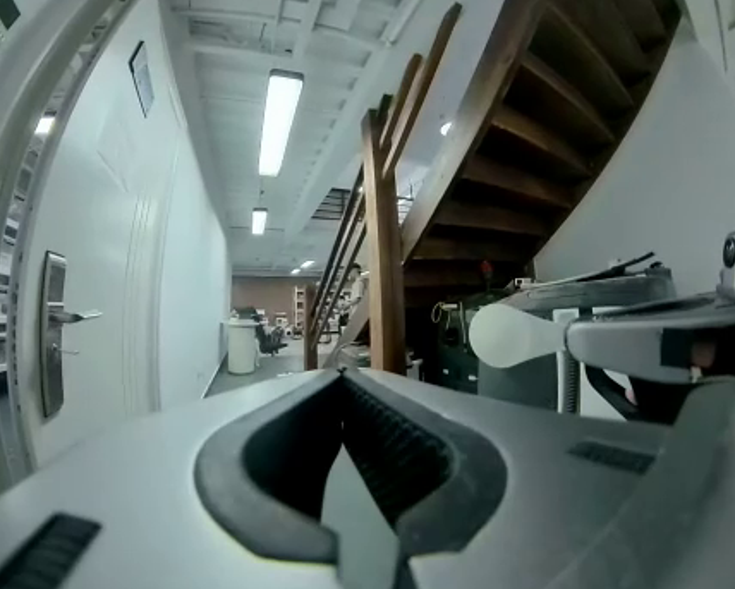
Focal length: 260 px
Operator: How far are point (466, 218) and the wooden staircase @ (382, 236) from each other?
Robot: 49.6 centimeters
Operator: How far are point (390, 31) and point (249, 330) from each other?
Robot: 385.4 centimeters
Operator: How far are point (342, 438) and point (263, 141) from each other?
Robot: 200.6 centimeters
